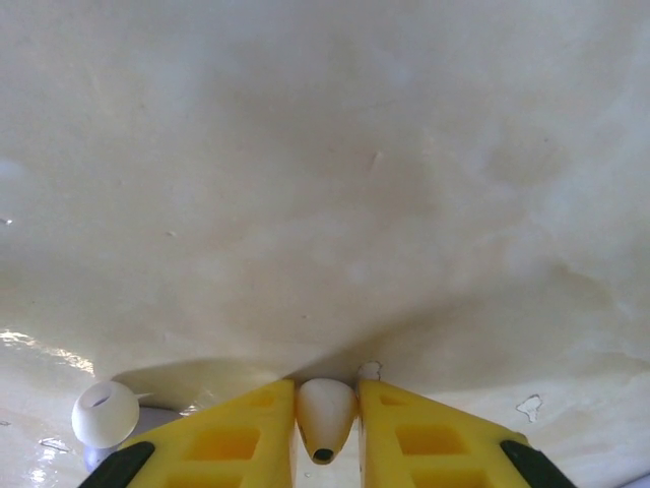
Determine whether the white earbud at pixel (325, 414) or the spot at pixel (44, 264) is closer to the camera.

the spot at pixel (44, 264)

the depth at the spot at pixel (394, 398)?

8 centimetres

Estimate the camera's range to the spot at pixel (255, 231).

6 centimetres

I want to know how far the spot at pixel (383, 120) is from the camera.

5 centimetres

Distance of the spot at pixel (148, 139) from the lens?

5 centimetres

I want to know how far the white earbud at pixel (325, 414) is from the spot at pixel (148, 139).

6 centimetres

